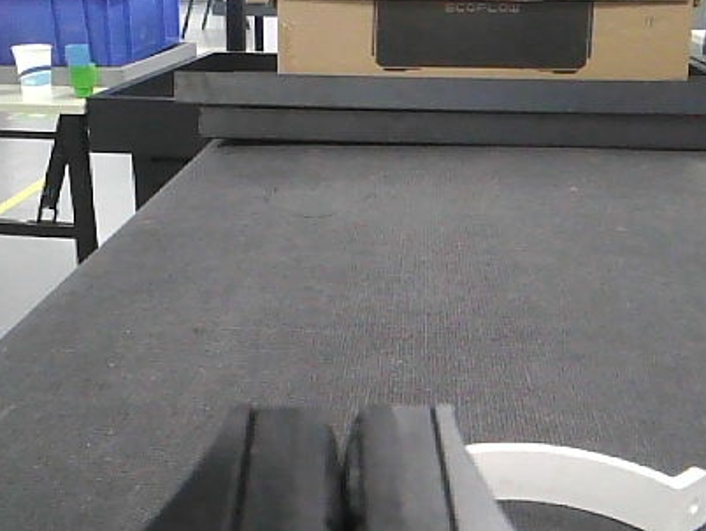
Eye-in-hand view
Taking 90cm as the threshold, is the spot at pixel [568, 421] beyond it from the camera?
nope
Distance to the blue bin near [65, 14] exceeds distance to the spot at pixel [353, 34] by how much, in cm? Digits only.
53.5
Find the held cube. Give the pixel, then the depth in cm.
no held cube visible
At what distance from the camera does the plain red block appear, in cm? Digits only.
no plain red block visible
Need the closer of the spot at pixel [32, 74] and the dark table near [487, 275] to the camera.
dark table near [487, 275]
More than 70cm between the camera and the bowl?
not in this picture
